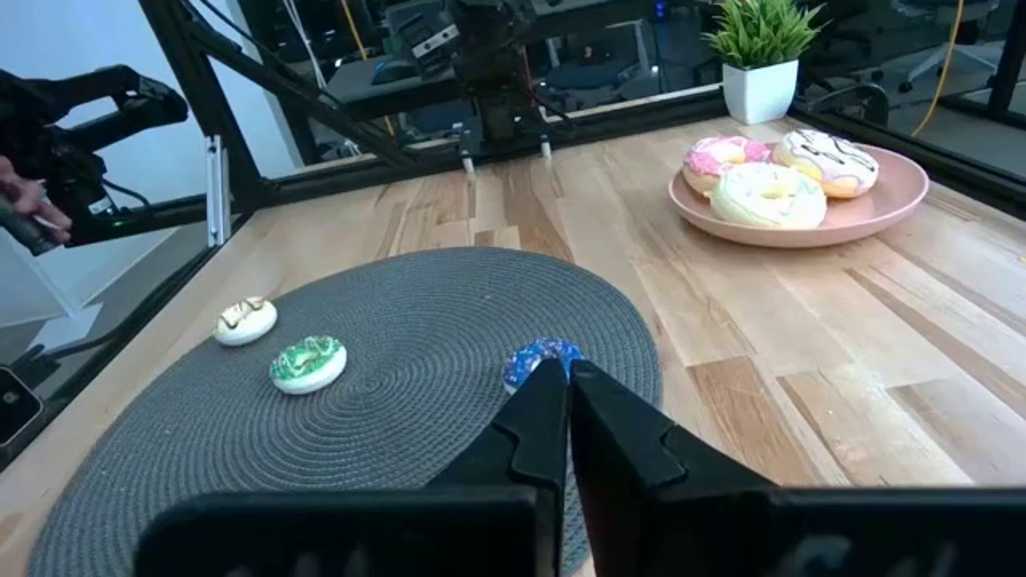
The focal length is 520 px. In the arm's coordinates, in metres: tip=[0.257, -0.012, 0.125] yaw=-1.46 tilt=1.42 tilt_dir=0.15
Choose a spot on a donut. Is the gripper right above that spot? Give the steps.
Donut: at (810, 151)
Spot straight below the gripper: below the image
Offset right in the image ~ 0.216 m
Offset up in the image ~ 0.348 m
Image right, in the arm's axes = (cos(yaw), sin(yaw)) = (cos(-1.46), sin(-1.46)) = (0.111, -0.994)
Image up, in the arm's axes = (-sin(yaw), cos(yaw)) = (0.994, 0.111)
Move = offset right * image right + offset up * image up = 0.216 * (0.111, -0.994) + 0.348 * (0.994, 0.111) = (0.370, -0.176) m
New position = tip + move = (0.257, -0.012) + (0.370, -0.176) = (0.627, -0.188) m
Length of the move = sqrt(0.370**2 + (-0.176)**2) = 0.410 m
Lined up (within 0.02 m)? 0.410 >= 0.02, so no
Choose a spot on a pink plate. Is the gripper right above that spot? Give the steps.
Pink plate: at (892, 194)
Spot straight below the gripper: below the image
Offset right in the image ~ 0.268 m
Offset up in the image ~ 0.315 m
Image right, in the arm's axes = (cos(yaw), sin(yaw)) = (cos(-1.46), sin(-1.46)) = (0.111, -0.994)
Image up, in the arm's axes = (-sin(yaw), cos(yaw)) = (0.994, 0.111)
Move = offset right * image right + offset up * image up = 0.268 * (0.111, -0.994) + 0.315 * (0.994, 0.111) = (0.343, -0.231) m
New position = tip + move = (0.257, -0.012) + (0.343, -0.231) = (0.600, -0.243) m
Length of the move = sqrt(0.343**2 + (-0.231)**2) = 0.414 m
Lined up (within 0.02 m)? 0.414 >= 0.02, so no
